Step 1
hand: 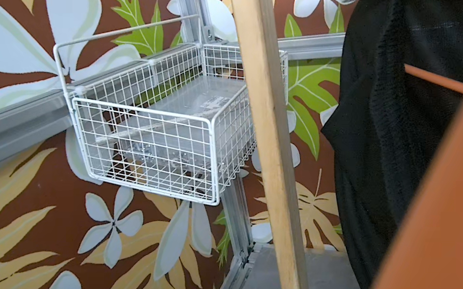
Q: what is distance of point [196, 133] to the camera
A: about 29.1 centimetres
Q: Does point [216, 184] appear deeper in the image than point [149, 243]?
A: no
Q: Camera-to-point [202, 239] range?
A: about 62.0 centimetres
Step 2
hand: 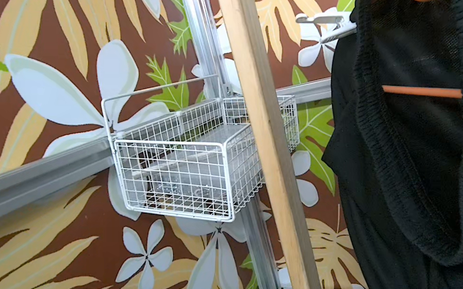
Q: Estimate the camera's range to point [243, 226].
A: about 69.6 centimetres
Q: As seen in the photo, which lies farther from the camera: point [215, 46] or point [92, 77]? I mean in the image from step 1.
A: point [215, 46]
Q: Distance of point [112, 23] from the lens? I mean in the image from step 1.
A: about 42.3 centimetres
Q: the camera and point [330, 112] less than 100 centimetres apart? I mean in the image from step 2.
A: yes
